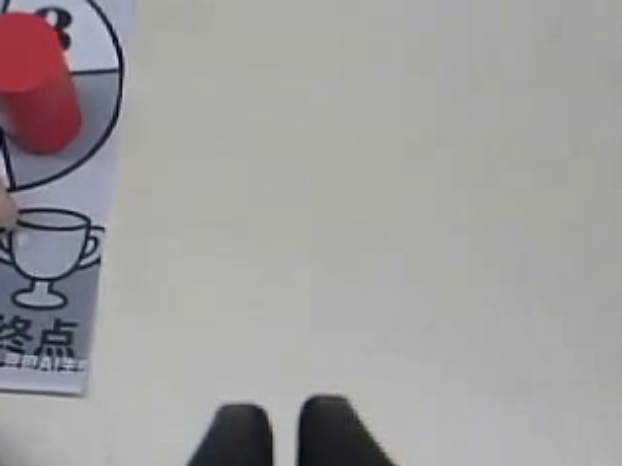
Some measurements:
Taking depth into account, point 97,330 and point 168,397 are 0.040 meters apart.
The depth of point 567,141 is 0.430 meters.
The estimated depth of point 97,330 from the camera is 0.383 meters.
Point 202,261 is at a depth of 0.397 meters.
